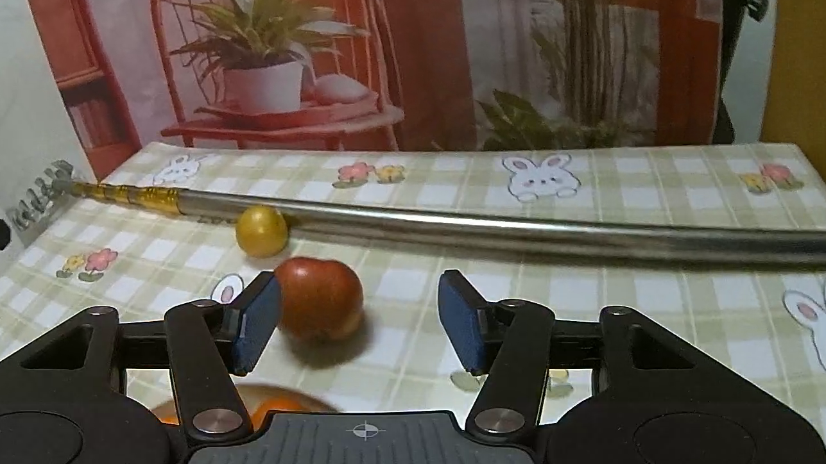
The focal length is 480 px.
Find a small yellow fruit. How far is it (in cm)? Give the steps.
Location: (262, 234)
Endpoints: (235, 232), (287, 232)
Apparent size = 287 - 235 = 52 px
True size ≈ 4.7 cm
Depth = focal length · true size / apparent size = 480 · 4.7 / 52 = 43.4 cm
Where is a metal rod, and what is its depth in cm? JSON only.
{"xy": [479, 234], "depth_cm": 36.8}
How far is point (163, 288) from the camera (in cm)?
41.6
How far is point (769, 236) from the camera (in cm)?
26.6
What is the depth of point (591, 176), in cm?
43.5
